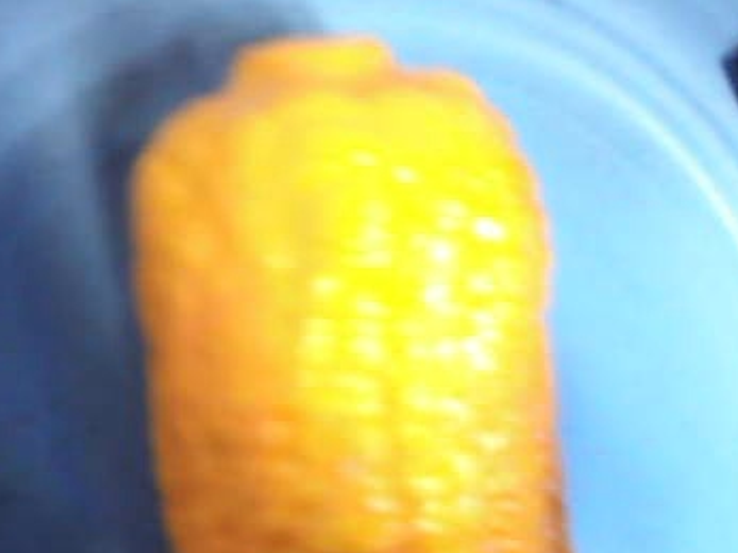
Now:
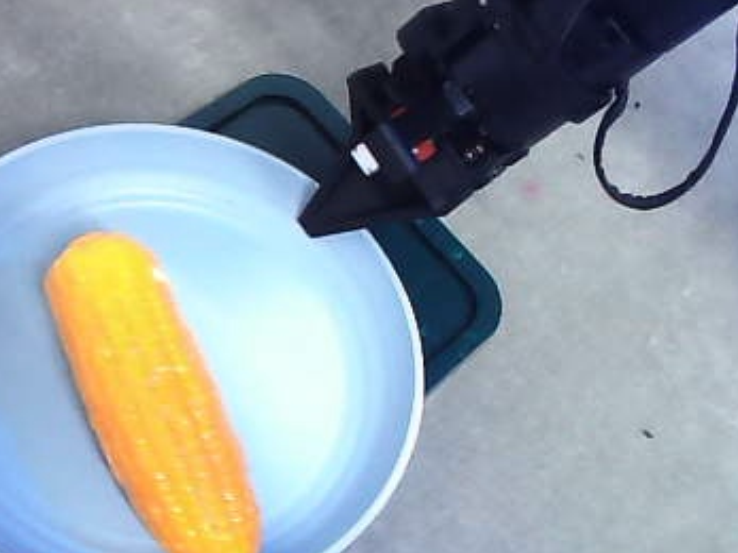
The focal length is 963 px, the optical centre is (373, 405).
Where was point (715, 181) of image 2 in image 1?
out of view
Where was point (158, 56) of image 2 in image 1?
out of view
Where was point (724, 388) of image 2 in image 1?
out of view
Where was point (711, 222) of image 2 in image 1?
out of view
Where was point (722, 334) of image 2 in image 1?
out of view
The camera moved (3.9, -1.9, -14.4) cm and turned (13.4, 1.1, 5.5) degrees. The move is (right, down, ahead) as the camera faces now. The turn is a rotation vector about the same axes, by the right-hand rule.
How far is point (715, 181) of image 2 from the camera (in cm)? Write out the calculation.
Same point in image 1: out of view, so can't triangulate
Depth by eye ≈ 51.9 cm
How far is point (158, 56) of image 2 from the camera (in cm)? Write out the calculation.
Same point in image 1: out of view, so can't triangulate
Depth by eye ≈ 45.2 cm
